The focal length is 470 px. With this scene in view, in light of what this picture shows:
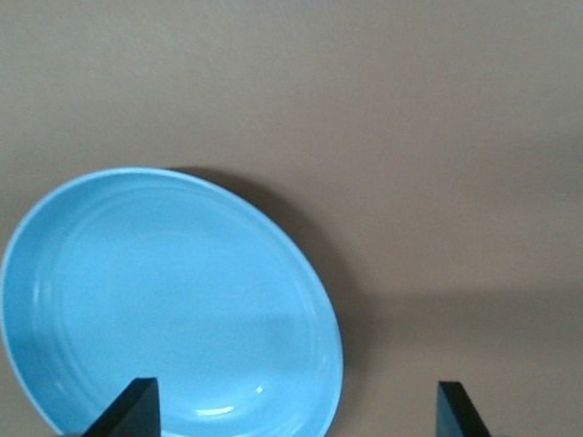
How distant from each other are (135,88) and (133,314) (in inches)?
5.07

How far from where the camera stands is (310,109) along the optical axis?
233 mm

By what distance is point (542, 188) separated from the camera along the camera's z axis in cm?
21.6

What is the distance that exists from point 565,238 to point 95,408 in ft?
0.965

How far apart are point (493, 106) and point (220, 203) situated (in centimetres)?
14.2

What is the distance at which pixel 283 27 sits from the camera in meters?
0.226

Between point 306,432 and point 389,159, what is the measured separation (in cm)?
16.0

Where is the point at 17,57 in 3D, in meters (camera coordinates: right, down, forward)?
(-0.146, -0.086, 0.264)

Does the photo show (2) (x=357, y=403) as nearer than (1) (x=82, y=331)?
Yes

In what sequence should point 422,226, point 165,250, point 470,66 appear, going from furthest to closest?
point 165,250
point 422,226
point 470,66

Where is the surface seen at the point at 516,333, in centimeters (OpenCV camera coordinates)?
(11.8, 6.1, 23.7)

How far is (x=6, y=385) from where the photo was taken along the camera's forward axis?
1.092ft

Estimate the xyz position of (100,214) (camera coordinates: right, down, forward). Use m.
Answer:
(-0.104, -0.002, 0.270)

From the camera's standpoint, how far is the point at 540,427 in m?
0.248

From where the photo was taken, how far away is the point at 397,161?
0.229 metres

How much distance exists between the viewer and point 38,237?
272 mm

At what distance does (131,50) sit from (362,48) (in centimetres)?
11.8

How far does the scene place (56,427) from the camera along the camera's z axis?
29.7cm

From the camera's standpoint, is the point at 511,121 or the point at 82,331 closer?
the point at 511,121

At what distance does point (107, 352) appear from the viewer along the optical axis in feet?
0.977

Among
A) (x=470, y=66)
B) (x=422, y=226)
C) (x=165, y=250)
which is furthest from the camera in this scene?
(x=165, y=250)

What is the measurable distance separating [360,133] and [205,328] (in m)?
0.142

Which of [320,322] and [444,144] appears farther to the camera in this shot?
[320,322]
